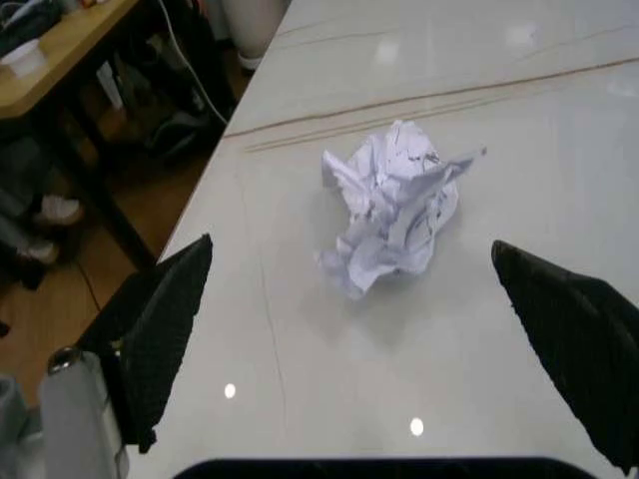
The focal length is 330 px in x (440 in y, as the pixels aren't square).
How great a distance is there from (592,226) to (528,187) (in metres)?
0.049

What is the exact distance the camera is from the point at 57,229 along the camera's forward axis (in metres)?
1.654

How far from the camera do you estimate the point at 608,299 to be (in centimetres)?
7.7

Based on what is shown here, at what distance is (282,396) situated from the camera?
23.0 cm

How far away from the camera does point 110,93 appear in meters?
2.324

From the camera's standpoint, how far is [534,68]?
1.125ft

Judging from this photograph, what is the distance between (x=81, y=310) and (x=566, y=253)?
69.74 inches

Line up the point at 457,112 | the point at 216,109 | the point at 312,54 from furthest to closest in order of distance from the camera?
the point at 216,109 → the point at 312,54 → the point at 457,112

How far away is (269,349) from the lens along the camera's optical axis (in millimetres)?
252

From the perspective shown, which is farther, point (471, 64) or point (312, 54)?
point (312, 54)

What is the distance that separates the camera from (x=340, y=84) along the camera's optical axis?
421 millimetres

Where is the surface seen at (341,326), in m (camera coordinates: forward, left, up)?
(0.246, -0.020, -0.049)

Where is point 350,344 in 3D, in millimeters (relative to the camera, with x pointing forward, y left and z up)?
(237, -26, -58)

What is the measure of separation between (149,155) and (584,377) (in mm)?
1975

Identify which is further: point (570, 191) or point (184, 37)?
point (184, 37)

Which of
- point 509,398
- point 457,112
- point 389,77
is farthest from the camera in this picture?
point 389,77

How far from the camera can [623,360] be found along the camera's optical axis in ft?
0.224

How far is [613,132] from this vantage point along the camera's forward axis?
0.274 m

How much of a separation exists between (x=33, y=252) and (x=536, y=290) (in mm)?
2022

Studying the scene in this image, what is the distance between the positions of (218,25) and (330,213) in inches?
102.05

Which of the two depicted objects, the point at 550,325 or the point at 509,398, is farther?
the point at 509,398

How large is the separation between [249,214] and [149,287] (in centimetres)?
25.3

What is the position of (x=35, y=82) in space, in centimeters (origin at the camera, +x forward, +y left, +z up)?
(84.9, 74.5, 31.3)
